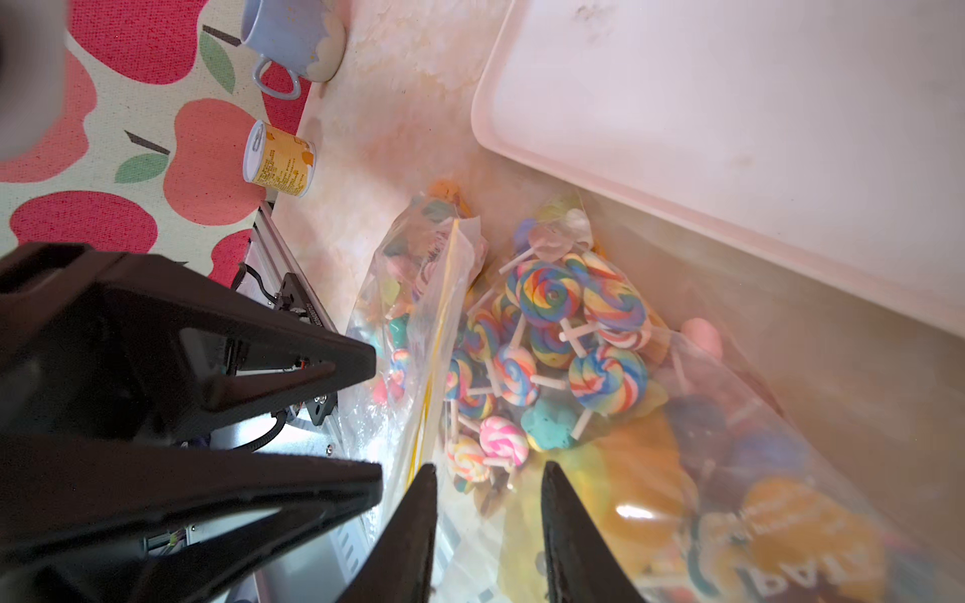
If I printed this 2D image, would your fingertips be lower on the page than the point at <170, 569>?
No.
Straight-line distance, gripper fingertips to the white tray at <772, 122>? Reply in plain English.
The straight-line distance between the gripper tips and the white tray at <772, 122> is 6.8 in.
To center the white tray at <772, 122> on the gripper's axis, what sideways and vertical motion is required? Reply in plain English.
Aligning the claw with the white tray at <772, 122> in the gripper's frame takes 4.7 in right and 3.3 in up.
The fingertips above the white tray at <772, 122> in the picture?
No.
